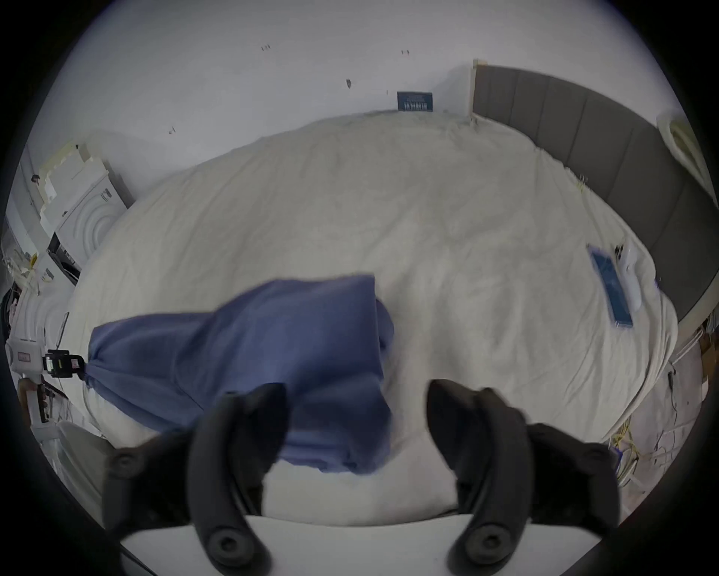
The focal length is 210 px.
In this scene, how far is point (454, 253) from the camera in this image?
0.241 metres

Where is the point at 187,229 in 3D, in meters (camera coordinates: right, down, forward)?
(-0.369, -0.127, 0.348)

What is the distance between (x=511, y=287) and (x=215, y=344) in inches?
14.37

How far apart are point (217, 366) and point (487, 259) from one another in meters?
0.355

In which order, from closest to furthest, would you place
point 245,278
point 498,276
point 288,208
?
point 498,276 < point 245,278 < point 288,208

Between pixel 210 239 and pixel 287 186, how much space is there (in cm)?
17.7

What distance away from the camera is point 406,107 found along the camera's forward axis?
0.774 metres

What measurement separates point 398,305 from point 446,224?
0.469 ft

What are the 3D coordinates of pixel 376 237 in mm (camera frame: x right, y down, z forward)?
(21, -65, 267)

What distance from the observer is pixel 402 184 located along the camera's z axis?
32.9cm

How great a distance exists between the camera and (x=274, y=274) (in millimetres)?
252

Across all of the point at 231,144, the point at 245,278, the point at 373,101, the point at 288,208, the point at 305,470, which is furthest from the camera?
the point at 231,144

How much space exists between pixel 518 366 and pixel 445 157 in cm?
42.5

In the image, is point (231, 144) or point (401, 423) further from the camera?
point (231, 144)

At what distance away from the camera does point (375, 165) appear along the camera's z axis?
14.94 inches

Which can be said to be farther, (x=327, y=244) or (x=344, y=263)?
(x=327, y=244)

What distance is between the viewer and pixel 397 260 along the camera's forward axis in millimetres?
243

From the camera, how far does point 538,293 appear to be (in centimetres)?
19.7

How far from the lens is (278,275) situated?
250 mm

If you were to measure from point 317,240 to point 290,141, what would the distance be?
581mm

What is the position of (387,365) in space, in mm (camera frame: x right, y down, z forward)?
(25, 68, 181)

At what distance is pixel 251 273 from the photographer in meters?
0.256

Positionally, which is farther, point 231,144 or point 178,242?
point 231,144
